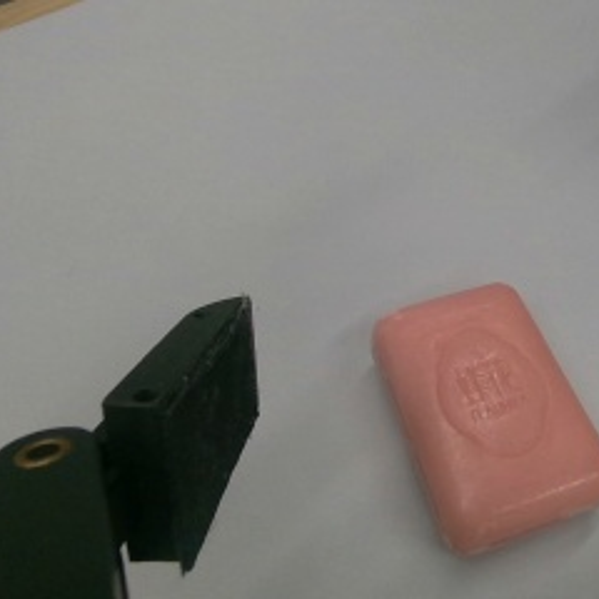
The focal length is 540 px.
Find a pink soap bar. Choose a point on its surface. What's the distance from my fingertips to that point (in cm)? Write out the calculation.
Where the fingertips would meet: pixel (425, 335), depth ≈ 11.4 cm
Pink soap bar: pixel (510, 452), depth ≈ 15.3 cm
Forward = object depth - fingertip depth = 15.3 - 11.4 = 3.9 cm
Right of the fingertips ≈ 2.7 cm
Down from the fingertips ≈ 3.6 cm
Distance = sqrt(forward^2 + right^2 + down^2) = sqrt(3.9^2 + 2.7^2 + 3.6^2) = 6.0 cm
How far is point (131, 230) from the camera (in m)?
0.23
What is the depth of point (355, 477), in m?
0.18
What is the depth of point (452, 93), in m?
0.28
